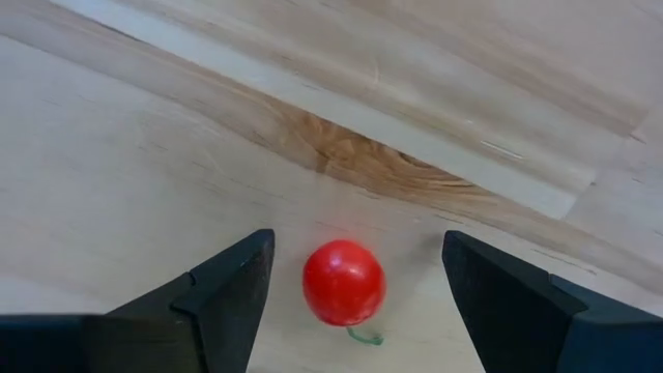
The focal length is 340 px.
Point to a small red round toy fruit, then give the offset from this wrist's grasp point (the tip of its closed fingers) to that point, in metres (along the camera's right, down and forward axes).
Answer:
(343,282), offset (-0.007, 0.009, -0.008)

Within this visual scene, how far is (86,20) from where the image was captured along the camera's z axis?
0.08 m

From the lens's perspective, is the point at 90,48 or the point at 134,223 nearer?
the point at 90,48

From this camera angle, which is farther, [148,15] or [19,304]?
[19,304]

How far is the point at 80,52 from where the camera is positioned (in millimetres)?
83

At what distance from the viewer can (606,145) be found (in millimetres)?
98

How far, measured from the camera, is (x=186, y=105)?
0.292ft

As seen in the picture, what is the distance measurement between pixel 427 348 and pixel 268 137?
3.99 inches

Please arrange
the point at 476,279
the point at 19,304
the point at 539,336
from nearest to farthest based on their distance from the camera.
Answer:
the point at 539,336
the point at 476,279
the point at 19,304

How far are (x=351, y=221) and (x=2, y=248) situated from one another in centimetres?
11.1

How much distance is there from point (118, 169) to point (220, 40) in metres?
0.05

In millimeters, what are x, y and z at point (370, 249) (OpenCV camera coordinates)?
(12, 19, 110)

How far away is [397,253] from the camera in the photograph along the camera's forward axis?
111mm

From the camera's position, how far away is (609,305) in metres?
0.06

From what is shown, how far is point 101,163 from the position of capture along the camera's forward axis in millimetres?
95

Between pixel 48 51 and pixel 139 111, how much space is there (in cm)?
2.4

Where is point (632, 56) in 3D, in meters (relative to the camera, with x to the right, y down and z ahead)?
(0.079, -0.035, 0.088)

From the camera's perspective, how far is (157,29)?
3.21 inches
